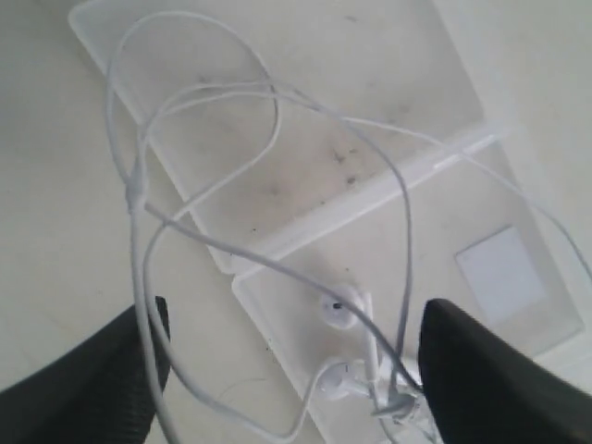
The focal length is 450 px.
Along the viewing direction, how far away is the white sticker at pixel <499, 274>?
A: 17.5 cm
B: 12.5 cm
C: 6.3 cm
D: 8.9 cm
A

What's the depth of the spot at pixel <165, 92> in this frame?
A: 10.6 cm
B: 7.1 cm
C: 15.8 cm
C

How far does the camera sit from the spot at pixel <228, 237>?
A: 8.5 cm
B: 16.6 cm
B

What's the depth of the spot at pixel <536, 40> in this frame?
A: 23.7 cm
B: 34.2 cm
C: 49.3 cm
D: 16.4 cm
D

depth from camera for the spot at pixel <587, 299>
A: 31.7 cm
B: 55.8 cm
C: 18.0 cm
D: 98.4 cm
C

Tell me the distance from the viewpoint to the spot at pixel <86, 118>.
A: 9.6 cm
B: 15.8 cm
B

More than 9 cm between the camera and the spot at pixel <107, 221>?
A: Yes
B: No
A

